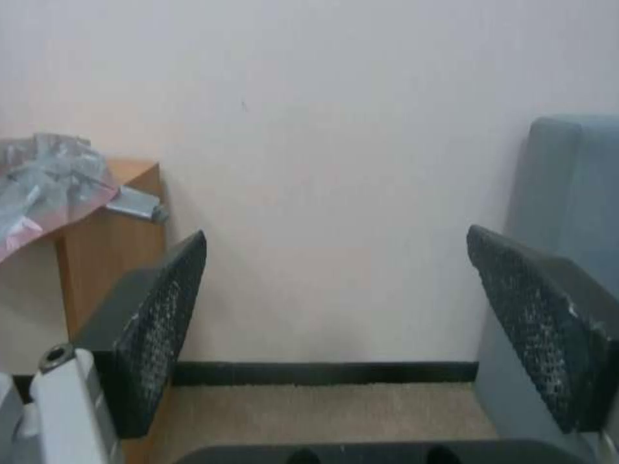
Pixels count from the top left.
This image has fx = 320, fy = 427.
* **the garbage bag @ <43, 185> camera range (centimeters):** 36.6
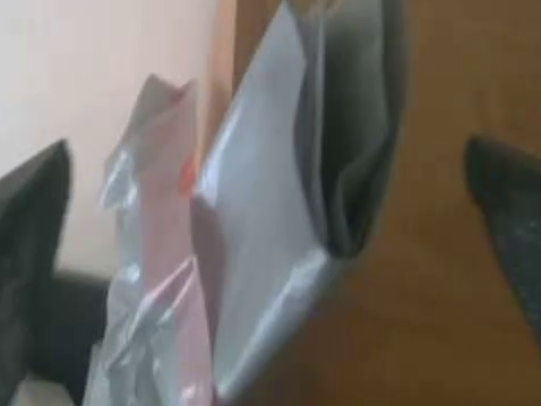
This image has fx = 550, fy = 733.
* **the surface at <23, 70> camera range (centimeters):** 45.4
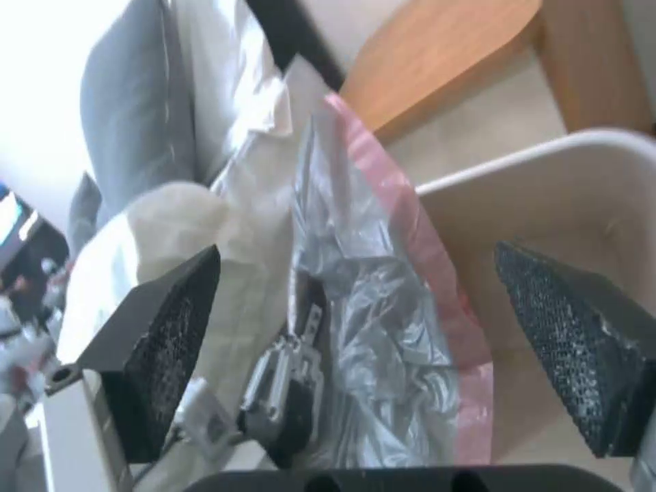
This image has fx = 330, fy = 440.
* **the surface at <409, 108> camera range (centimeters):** 36.5
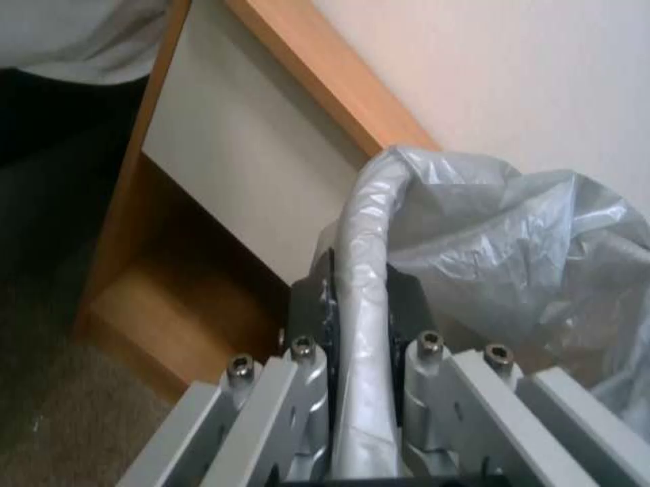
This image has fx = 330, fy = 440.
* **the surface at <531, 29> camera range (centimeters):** 54.0
